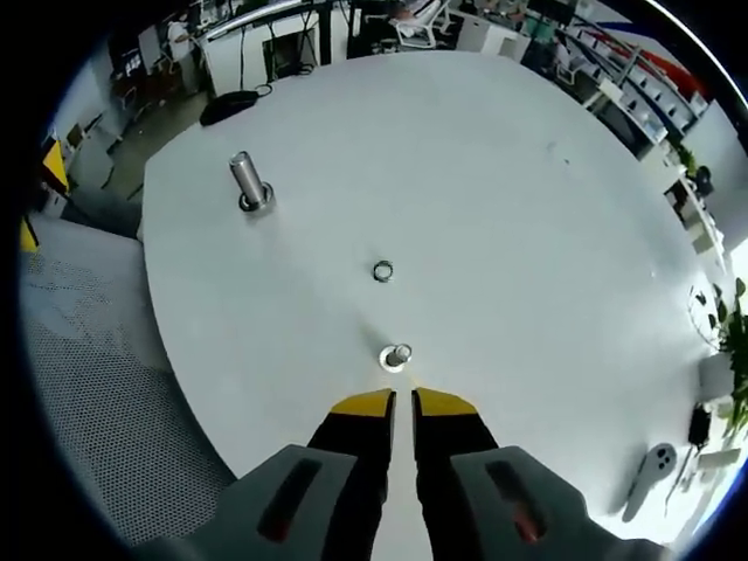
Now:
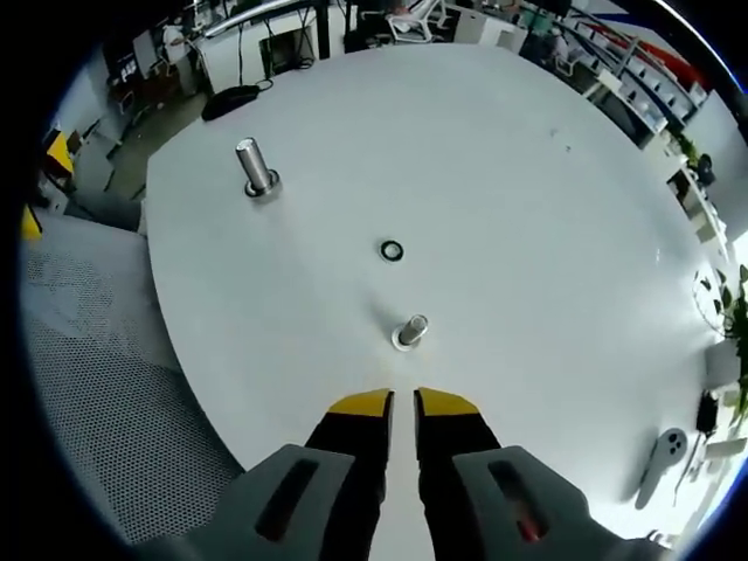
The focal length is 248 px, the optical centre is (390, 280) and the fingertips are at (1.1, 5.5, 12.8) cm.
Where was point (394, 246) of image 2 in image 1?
[386, 267]
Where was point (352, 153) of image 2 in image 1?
[348, 167]
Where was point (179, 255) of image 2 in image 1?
[173, 265]
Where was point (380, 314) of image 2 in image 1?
[369, 335]
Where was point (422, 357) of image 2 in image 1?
[409, 376]
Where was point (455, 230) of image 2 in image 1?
[447, 249]
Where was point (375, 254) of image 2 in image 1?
[367, 273]
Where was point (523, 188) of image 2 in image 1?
[518, 205]
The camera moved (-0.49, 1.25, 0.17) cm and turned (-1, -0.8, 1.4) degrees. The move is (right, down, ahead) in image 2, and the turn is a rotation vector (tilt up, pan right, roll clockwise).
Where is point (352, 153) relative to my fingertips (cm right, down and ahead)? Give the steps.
Same point in image 1: (348, 167)
Lens distortion: too large to triangulate
Depth by eye: about 23.8 cm
Right of the camera: about -4.1 cm
Down from the camera: about -13.6 cm
Offset = (right, down, depth) - fingertips = (-4.1, -13.6, 23.8) - (1.1, 5.5, 12.8) = (-5.2, -19.1, 11.0) cm
Between the fingers? no
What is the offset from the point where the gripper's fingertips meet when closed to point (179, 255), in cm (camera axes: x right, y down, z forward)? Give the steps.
Same point in image 1: (173, 265)
Lens distortion: too large to triangulate
Depth by eye: about 18.4 cm
Right of the camera: about -21.7 cm
Down from the camera: about -2.6 cm
Offset = (right, down, depth) - fingertips = (-21.7, -2.6, 18.4) - (1.1, 5.5, 12.8) = (-22.8, -8.1, 5.6) cm
Between the fingers? no
